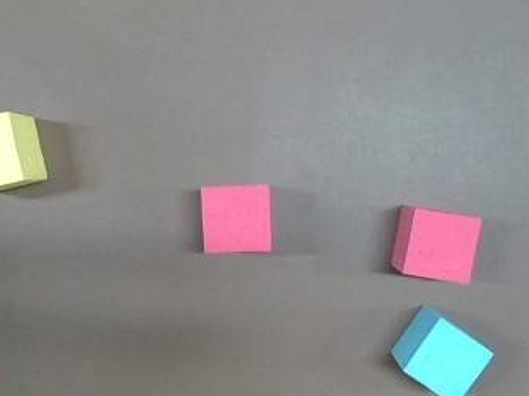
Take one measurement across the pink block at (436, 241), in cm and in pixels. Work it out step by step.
True span ≈ 5.7 cm
Edges: (430, 277), (441, 212)
Apparent span = √((441 − 430)² + (277 − 212)²) = 66 px
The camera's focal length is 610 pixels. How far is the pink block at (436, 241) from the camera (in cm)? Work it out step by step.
Distance = focal length × true span ÷ apparent span = 610 × 5.7 ÷ 66 = 52.7 cm
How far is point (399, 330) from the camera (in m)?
0.60
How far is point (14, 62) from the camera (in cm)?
59.3
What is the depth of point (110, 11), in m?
0.58
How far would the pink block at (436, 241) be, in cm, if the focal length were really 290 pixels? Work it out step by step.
Distance = focal length × true span ÷ apparent span = 290 × 5.7 ÷ 66 = 25.0 cm
